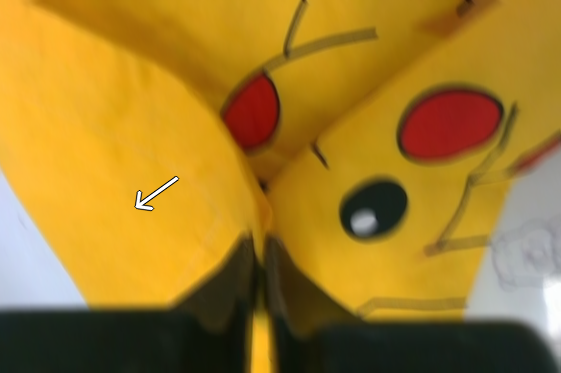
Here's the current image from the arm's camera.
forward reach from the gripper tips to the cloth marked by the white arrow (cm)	4.3
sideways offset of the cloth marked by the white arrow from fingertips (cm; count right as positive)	-6.6
